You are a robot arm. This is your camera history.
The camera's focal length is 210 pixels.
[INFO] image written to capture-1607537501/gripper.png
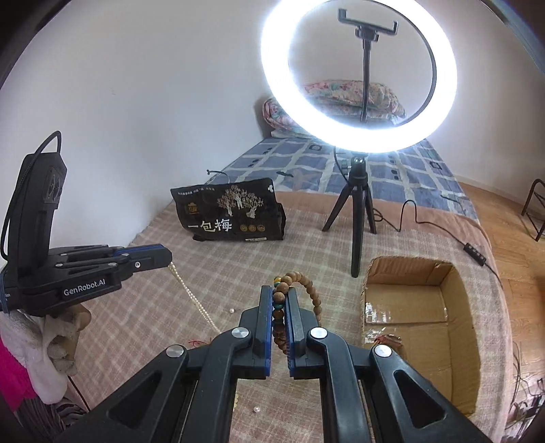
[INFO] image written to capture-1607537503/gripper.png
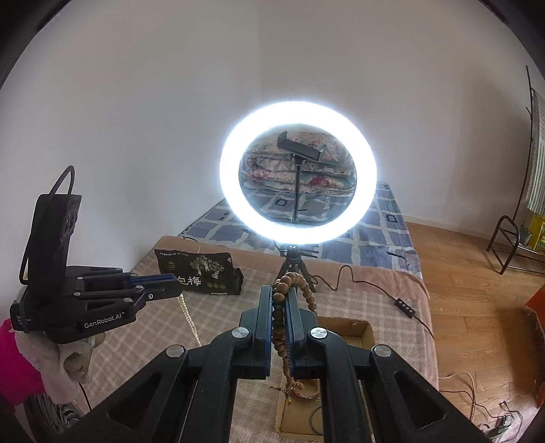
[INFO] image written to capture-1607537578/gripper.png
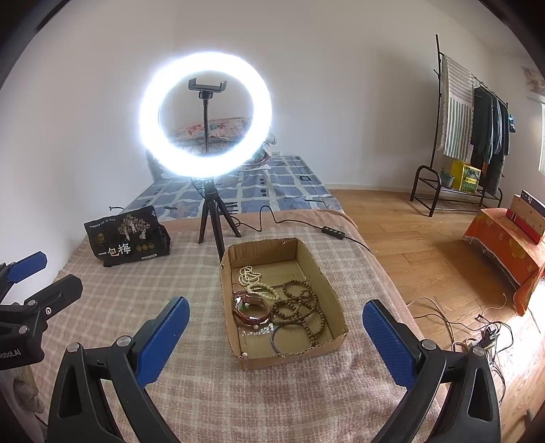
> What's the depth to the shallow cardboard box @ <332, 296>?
32.9 cm
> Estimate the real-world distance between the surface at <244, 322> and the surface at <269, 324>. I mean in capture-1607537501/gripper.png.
1.2 cm
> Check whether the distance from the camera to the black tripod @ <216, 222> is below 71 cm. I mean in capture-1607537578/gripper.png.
Yes
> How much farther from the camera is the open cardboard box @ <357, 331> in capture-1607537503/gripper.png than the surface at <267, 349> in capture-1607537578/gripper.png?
11.6 cm
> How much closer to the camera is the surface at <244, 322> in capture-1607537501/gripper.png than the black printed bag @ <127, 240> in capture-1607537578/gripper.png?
36.9 cm
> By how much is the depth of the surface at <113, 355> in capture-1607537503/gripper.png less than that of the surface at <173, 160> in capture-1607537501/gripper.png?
27.0 cm
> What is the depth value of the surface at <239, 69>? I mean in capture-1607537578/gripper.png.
28.6 cm
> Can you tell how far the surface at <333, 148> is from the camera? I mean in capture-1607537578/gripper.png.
162.9 cm
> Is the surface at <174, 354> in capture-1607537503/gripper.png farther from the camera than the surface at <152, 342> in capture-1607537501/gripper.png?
No
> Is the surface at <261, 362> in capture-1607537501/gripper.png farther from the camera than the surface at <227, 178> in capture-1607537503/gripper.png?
No
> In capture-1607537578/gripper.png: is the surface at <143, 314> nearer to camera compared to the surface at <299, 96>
Yes
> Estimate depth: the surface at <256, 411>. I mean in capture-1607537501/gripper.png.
20.3 cm
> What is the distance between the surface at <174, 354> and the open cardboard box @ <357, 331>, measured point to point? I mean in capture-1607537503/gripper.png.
45.2 cm
